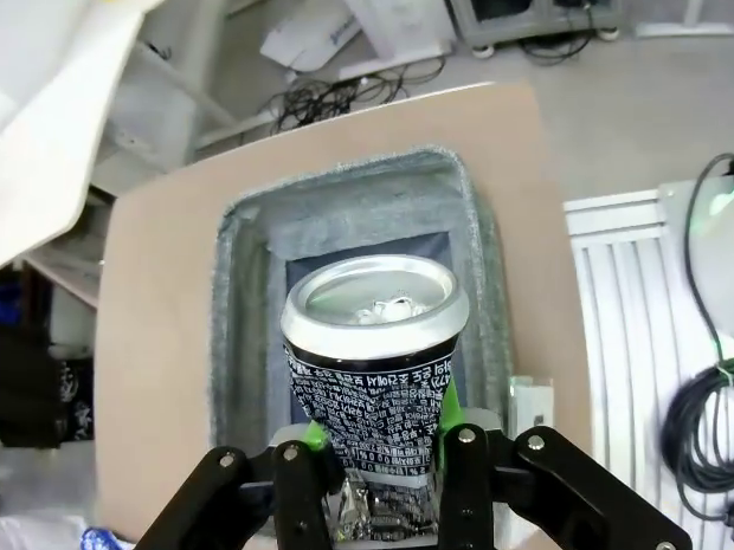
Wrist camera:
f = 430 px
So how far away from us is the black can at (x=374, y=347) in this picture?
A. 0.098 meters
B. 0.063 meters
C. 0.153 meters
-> A
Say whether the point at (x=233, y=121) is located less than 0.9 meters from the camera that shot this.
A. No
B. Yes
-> A
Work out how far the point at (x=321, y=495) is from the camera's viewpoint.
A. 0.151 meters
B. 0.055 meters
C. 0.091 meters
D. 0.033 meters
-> C
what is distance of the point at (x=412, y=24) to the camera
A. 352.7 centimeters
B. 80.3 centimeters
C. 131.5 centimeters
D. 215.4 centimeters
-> C
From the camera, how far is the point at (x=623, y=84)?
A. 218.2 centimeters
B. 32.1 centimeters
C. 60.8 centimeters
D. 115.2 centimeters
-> D
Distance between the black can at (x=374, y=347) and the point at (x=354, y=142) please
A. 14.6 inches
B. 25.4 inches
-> A
